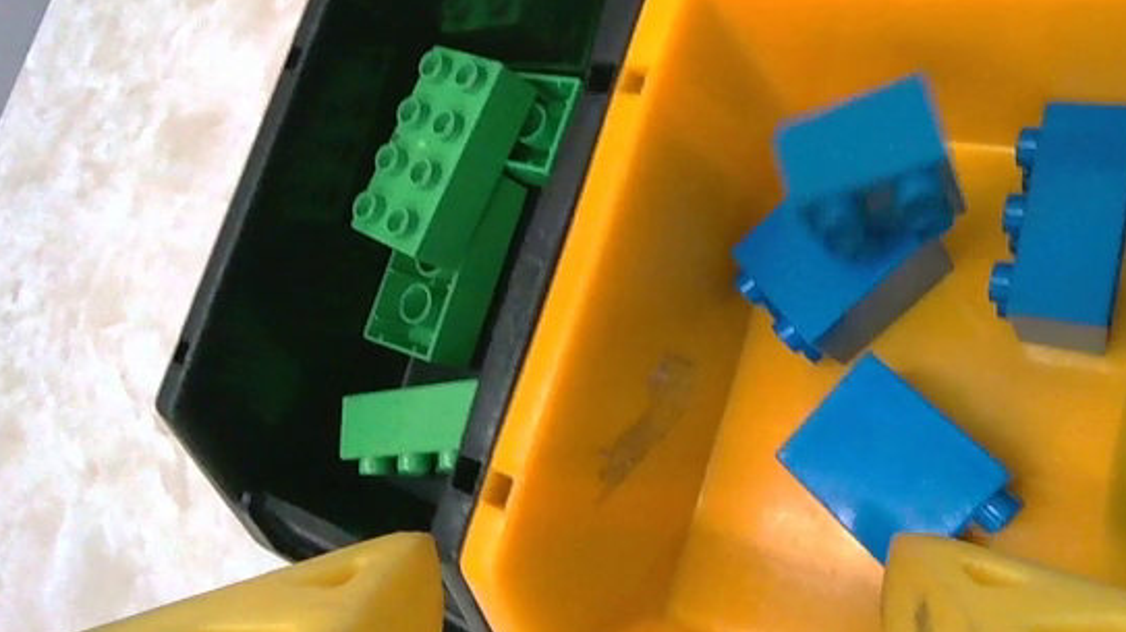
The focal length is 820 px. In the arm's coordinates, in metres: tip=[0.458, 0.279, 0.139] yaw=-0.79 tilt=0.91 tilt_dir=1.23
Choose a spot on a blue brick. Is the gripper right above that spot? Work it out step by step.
Blue brick: pixel (876, 450)
Where the gripper would land: (907, 565)
Error right in the picture: about 0.003 m
Error up in the picture: about 0.024 m
Picture right, in the arm's axes = (cos(yaw), sin(yaw)) = (cos(-0.79), sin(-0.79)) = (0.704, -0.710)
Picture up, in the arm's axes = (-sin(yaw), cos(yaw)) = (0.710, 0.704)
Move = error right * picture right + error up * picture up = 0.003 * (0.704, -0.710) + 0.024 * (0.710, 0.704) = (0.019, 0.015) m
Target = tip + move = (0.458, 0.279) + (0.019, 0.015) = (0.477, 0.294) m
Distance to move = sqrt(0.019^2 + 0.015^2) = 0.024 m
Lined up (within 0.02 m)? 0.024 >= 0.02, so no
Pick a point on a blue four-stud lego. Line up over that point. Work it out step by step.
Blue four-stud lego: pixel (867, 170)
Where the gripper would land: (907, 565)
Error right in the picture: about 0.013 m (measured parallel to the ground, though from here the point appears left of the landing spot)
Error up in the picture: about 0.074 m
Picture right, in the arm's axes = (cos(yaw), sin(yaw)) = (cos(-0.79), sin(-0.79)) = (0.704, -0.710)
Picture up, in the arm's axes = (-sin(yaw), cos(yaw)) = (0.710, 0.704)
Move = error right * picture right + error up * picture up = 0.013 * (0.704, -0.710) + 0.074 * (0.710, 0.704) = (0.062, 0.043) m
Target = tip + move = (0.458, 0.279) + (0.062, 0.043) = (0.520, 0.322) m
Distance to move = sqrt(0.062^2 + 0.043^2) = 0.075 m
Lined up before the move (within 0.02 m)? 0.075 >= 0.02, so no
